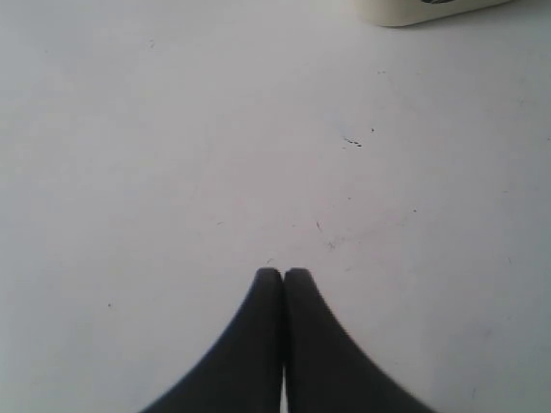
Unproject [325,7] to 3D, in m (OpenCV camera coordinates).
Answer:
(0.047, -0.186, 0.433)

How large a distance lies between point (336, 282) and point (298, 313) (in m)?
0.165

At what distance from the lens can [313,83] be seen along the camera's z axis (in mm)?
367

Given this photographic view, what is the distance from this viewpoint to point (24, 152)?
0.400 metres

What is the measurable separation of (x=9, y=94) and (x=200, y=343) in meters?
0.363

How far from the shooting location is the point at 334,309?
24.7 cm

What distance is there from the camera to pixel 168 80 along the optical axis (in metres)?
0.419

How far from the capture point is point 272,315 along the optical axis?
9.3 cm

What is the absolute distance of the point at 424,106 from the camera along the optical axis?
322 millimetres

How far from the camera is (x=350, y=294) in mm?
249

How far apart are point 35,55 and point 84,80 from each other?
0.353 ft

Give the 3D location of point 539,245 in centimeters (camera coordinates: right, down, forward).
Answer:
(13.2, 1.9, 24.1)

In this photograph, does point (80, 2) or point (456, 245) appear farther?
point (80, 2)

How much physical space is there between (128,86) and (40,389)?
0.868 ft

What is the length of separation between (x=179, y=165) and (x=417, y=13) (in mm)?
219

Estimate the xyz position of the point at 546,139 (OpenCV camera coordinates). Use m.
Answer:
(0.160, -0.040, 0.281)

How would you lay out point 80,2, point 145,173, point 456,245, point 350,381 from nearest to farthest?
point 350,381, point 456,245, point 145,173, point 80,2

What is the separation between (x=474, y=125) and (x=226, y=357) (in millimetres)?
270

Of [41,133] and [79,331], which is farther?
[41,133]

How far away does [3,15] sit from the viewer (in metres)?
0.610

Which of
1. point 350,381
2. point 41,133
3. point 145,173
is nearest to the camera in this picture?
point 350,381

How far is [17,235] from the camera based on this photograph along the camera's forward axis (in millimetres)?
338
